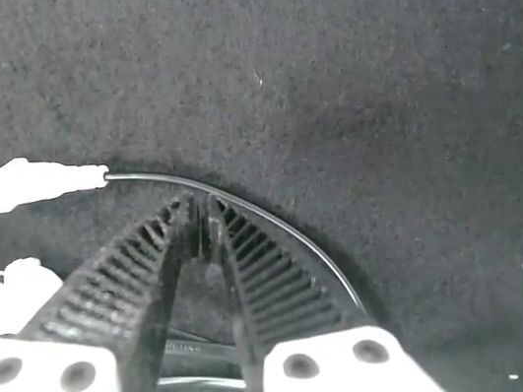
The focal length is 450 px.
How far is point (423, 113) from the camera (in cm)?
15.3
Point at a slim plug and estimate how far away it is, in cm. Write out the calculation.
Location: (31, 184)
Edges: (27, 160), (37, 201)
Size in pixels = sqrt((37 - 27)^2 + (201 - 160)^2) = 42 px
True size ≈ 1.7 cm
Depth = focal length * true size / size in pixels = 450 * 1.7 / 42 = 18.2 cm
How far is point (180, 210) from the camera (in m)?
0.119
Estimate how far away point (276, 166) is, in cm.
16.2
